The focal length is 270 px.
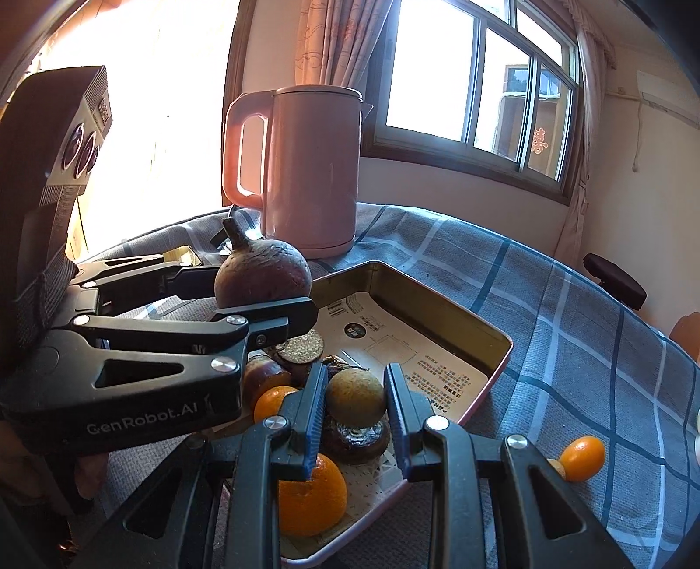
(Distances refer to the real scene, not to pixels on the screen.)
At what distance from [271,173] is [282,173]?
20mm

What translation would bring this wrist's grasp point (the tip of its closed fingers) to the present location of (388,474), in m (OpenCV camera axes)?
(0.019, 0.063, 0.002)

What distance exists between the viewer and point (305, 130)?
269 mm

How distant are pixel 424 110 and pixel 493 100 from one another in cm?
52.1

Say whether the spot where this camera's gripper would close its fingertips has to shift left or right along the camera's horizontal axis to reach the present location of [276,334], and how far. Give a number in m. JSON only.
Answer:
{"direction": "left", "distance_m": 0.032}

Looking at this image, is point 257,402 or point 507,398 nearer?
point 257,402

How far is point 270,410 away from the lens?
0.423ft

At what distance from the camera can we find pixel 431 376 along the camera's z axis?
19.8cm

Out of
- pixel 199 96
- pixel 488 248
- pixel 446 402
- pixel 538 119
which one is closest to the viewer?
pixel 446 402

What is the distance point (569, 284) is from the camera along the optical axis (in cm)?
27.1

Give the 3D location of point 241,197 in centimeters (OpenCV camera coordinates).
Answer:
(-15.2, -14.2, 32.4)

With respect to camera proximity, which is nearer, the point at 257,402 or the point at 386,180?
the point at 257,402

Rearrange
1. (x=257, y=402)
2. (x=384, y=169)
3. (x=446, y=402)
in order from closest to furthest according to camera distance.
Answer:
1. (x=257, y=402)
2. (x=446, y=402)
3. (x=384, y=169)

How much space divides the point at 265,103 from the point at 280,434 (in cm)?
35.3

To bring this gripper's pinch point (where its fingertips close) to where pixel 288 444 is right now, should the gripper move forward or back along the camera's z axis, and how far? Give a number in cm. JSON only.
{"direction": "back", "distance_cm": 5.7}

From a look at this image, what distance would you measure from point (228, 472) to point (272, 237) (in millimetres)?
330

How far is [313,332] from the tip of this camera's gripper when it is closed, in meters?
0.06

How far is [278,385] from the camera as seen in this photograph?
14.5cm

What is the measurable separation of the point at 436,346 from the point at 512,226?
5.529 feet

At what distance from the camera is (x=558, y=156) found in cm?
141.3

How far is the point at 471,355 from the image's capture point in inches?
8.03

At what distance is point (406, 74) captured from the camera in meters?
0.88

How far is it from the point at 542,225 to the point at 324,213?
77.52 inches

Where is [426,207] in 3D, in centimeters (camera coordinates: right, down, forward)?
(35.7, -45.7, 121.9)

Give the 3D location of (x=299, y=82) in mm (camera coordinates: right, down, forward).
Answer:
(-193, -780, 709)

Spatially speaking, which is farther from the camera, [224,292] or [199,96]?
[199,96]

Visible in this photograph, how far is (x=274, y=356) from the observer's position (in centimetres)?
16.9
